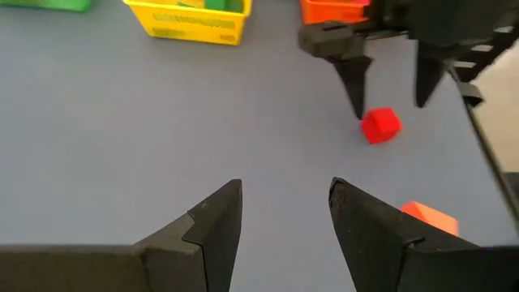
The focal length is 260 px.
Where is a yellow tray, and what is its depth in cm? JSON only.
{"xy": [172, 21], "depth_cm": 33.3}
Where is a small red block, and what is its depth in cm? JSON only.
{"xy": [381, 125], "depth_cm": 28.4}
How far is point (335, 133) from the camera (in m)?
0.310
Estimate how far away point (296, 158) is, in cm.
28.9
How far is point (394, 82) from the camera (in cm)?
35.9
